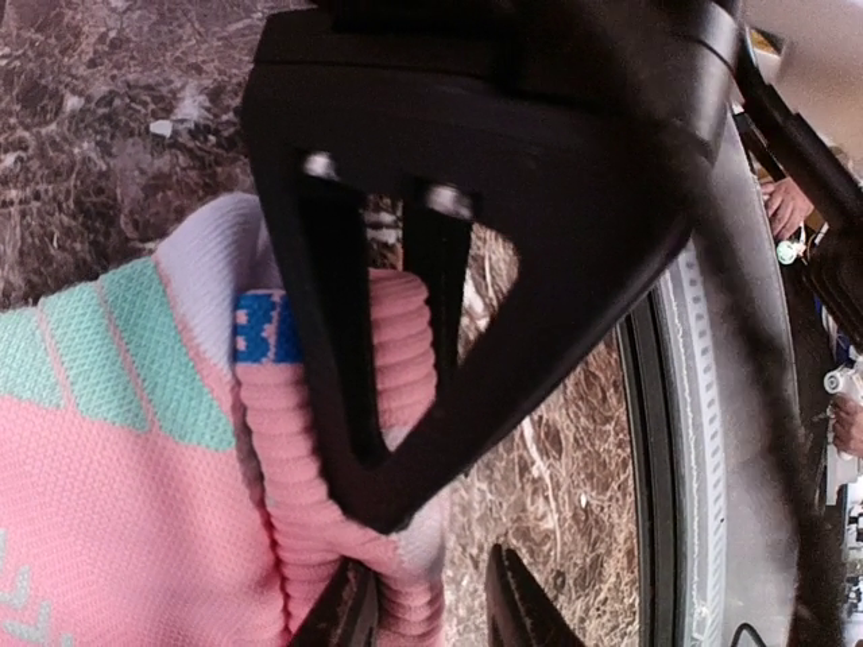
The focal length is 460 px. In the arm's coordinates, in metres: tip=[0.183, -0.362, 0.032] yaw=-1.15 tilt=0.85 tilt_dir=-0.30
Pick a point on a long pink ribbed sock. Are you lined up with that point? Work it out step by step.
Long pink ribbed sock: pixel (313, 531)
Where the gripper would land, going straight down: (431, 570)
Gap right in the picture ≈ -0.026 m
Gap up in the picture ≈ 0.012 m
Picture right, in the arm's axes = (cos(yaw), sin(yaw)) = (cos(-1.15), sin(-1.15)) = (0.408, -0.913)
Picture up, in the arm's axes = (-sin(yaw), cos(yaw)) = (0.913, 0.408)
Move = gap right * picture right + gap up * picture up = -0.026 * (0.408, -0.913) + 0.012 * (0.913, 0.408) = (0.000, 0.029) m
Goal = tip + move = (0.183, -0.362) + (0.000, 0.029) = (0.183, -0.333) m
Length of the move = sqrt(0.000^2 + 0.029^2) = 0.029 m
Lined up (within 0.02 m)? 0.029 >= 0.02, so no
